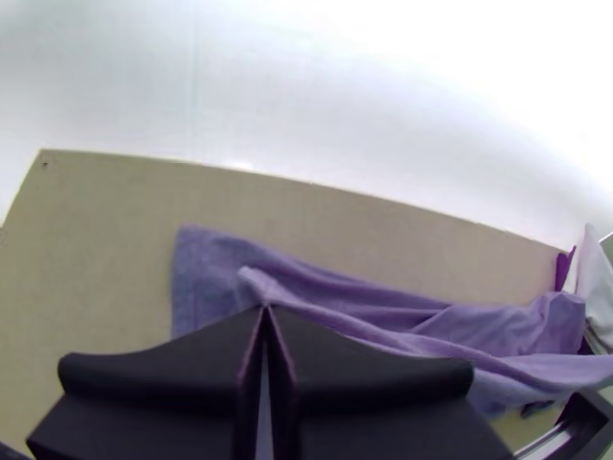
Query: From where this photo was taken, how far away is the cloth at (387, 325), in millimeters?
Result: 279 mm
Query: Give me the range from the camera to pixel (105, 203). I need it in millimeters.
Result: 257 mm
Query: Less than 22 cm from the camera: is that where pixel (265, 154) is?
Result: nope
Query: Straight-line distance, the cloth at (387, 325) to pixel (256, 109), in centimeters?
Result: 26.8 cm
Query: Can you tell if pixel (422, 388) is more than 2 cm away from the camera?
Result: yep
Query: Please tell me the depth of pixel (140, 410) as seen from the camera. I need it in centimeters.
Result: 3.5 cm
